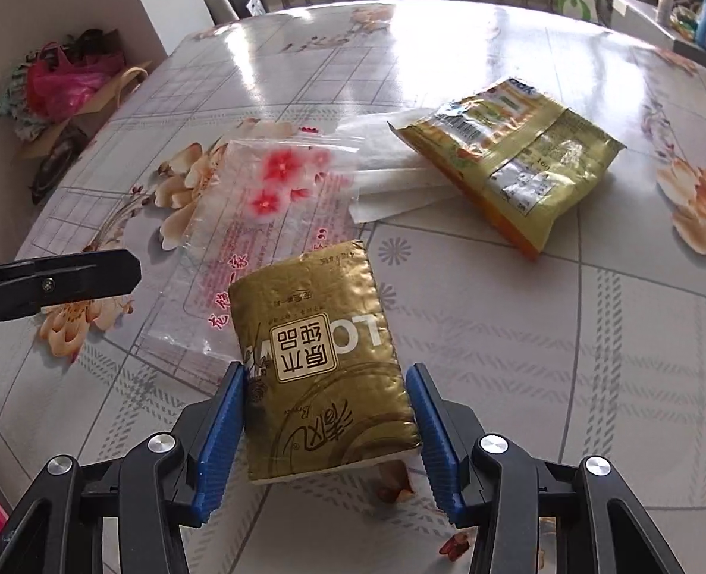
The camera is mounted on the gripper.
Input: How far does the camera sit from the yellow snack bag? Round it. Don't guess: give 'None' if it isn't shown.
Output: The camera is 6 inches from the yellow snack bag.
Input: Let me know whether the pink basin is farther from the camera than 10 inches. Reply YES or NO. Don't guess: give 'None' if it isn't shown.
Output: None
